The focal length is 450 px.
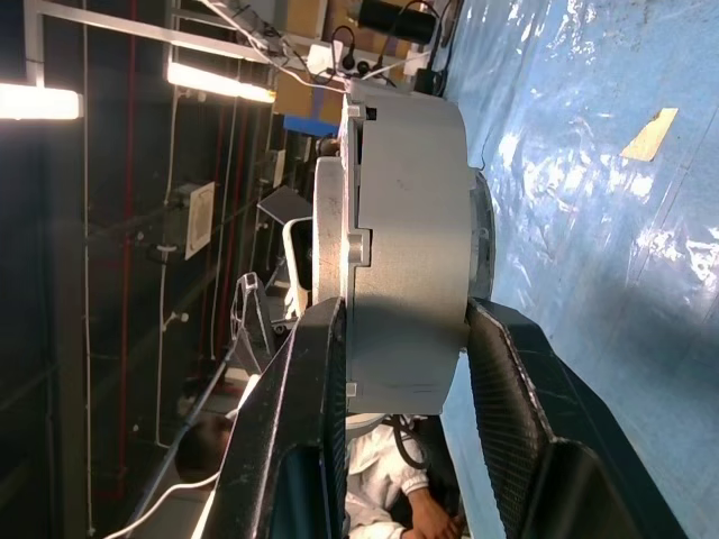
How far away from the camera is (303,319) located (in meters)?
0.085

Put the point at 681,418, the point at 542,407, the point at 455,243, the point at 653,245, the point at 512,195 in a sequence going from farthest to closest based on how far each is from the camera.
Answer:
the point at 512,195 > the point at 653,245 > the point at 681,418 > the point at 455,243 > the point at 542,407

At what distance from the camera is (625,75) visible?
0.242m

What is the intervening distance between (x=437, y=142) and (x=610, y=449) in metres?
0.068

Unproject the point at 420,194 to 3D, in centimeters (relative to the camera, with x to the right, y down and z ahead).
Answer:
(1.4, -1.6, 9.3)

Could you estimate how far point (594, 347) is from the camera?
0.219 meters

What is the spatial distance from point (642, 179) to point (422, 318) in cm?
17.7

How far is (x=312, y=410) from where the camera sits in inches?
2.51

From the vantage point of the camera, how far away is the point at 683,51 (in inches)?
7.87

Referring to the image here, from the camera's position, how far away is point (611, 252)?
0.222m

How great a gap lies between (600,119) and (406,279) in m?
0.232

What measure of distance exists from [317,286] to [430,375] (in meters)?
0.033

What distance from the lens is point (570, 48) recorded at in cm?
31.9

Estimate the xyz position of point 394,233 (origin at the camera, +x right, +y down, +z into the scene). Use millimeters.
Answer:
(9, -8, 92)

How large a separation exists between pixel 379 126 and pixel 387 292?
38mm

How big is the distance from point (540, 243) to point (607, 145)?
7.5cm

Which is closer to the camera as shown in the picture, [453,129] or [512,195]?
[453,129]

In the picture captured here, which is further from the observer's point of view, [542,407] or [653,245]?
[653,245]

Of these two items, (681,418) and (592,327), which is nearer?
(681,418)

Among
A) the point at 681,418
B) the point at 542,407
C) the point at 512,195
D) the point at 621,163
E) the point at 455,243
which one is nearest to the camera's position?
the point at 542,407

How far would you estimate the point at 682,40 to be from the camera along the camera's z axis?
202mm

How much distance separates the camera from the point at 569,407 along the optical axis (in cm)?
6.3

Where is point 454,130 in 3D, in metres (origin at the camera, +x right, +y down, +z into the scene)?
(0.023, -0.032, 0.100)
